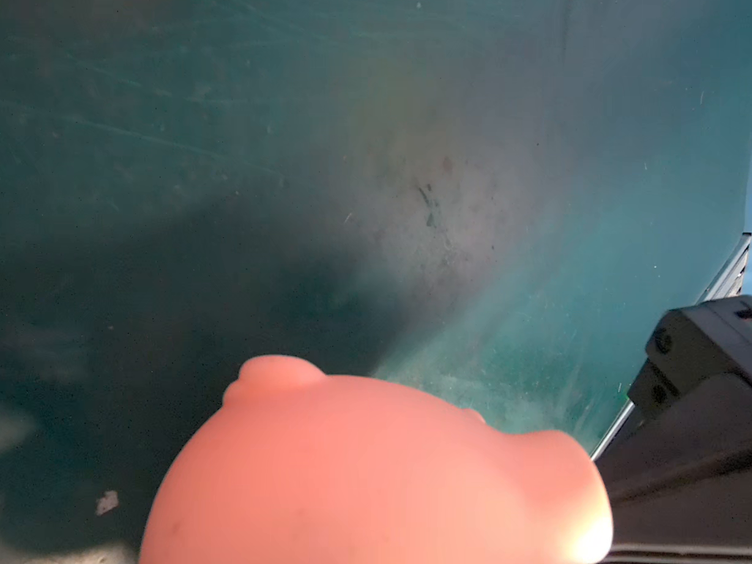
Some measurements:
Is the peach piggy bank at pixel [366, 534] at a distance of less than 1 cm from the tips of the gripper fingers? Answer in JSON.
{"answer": false}
